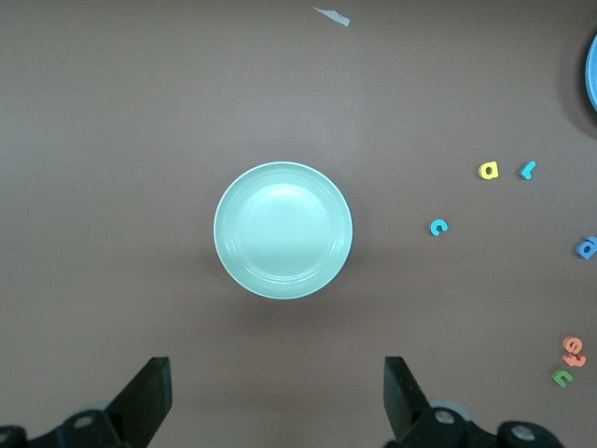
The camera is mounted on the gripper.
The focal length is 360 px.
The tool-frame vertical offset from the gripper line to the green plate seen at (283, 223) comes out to 36 millimetres up.
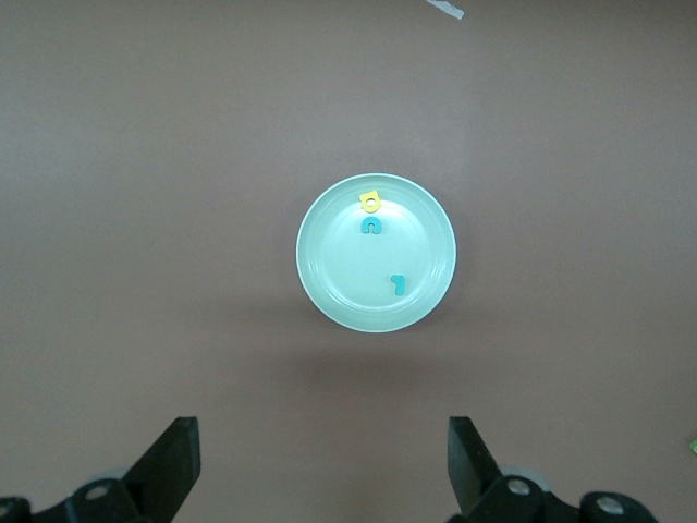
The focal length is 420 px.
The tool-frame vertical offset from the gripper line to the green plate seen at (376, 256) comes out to 41 millimetres up.
